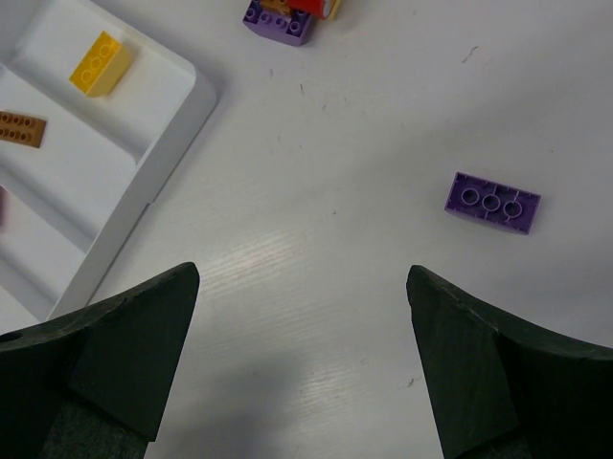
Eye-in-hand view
Horizontal side of the fingertips where the yellow brick at column 107, row 59 appears: left
The yellow brick at column 107, row 59, compared to the purple lego at column 488, row 201, appears on the left side in the image.
In this shot, the vertical image direction of the yellow brick at column 107, row 59 with respect to the purple lego at column 488, row 201 is up.
